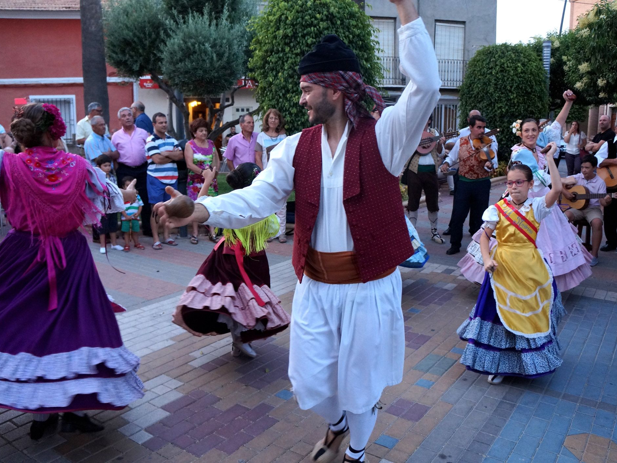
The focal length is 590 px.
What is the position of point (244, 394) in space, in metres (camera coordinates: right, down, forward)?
(-0.47, 1.21, 4.35)

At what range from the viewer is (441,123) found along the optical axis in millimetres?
26209

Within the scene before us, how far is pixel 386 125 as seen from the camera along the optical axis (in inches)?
111

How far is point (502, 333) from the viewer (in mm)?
4459

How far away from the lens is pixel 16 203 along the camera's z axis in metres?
3.61

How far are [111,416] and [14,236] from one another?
1.37 m

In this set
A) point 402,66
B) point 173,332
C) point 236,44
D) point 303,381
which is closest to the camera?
point 402,66

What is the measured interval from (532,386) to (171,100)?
13.4 metres

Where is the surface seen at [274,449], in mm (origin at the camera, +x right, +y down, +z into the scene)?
(-209, 1340, 3605)

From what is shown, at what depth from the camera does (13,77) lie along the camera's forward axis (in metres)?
20.9

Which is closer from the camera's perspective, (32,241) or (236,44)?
(32,241)

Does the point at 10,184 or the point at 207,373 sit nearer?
the point at 10,184

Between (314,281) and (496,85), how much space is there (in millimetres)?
17244

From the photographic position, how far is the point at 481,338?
4524mm

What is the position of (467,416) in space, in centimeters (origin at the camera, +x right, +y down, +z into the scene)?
(109, 127, 404)

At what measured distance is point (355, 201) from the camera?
2872mm

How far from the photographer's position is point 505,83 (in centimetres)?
1843

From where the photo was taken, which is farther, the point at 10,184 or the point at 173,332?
the point at 173,332

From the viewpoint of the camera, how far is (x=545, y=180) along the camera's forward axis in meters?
6.01

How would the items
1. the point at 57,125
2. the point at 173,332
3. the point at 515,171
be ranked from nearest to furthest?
the point at 57,125
the point at 515,171
the point at 173,332

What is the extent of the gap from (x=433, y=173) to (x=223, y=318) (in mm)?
5653

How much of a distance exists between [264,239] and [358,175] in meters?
1.93

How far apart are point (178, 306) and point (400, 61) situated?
2732 millimetres
